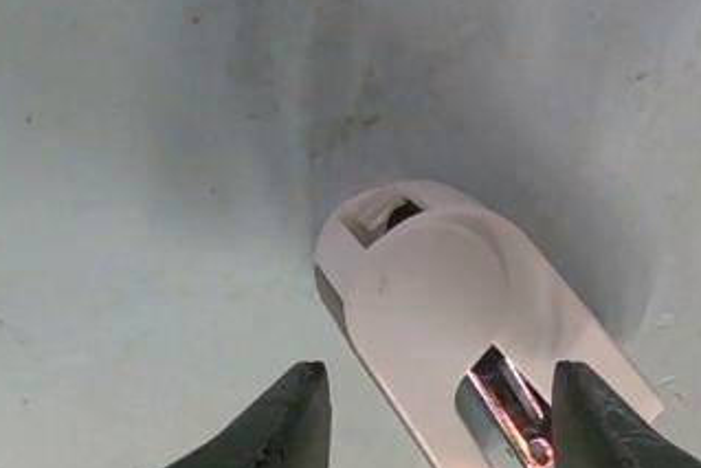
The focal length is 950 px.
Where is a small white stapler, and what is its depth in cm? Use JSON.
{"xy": [455, 308], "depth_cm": 14.5}
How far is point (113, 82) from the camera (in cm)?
14.6
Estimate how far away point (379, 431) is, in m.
0.179
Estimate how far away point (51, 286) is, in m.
0.153
